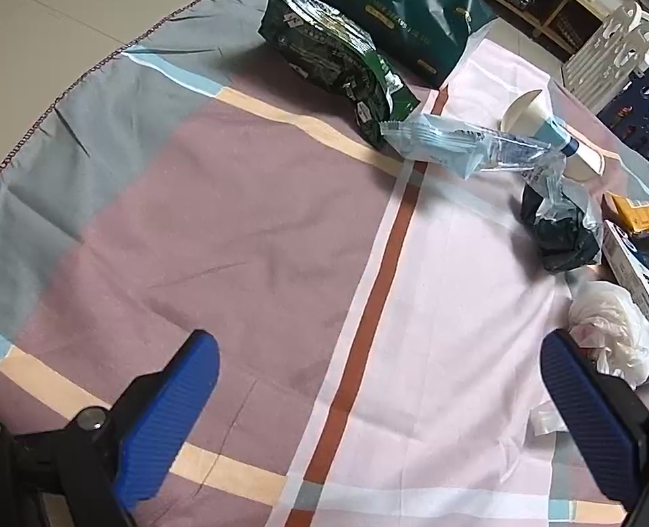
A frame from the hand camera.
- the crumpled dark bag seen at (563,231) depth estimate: 9.5in.
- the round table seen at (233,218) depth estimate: 8.3in.
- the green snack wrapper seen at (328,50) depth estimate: 9.8in.
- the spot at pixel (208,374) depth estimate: 4.2in.
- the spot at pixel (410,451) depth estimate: 7.2in.
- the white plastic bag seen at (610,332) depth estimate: 8.0in.
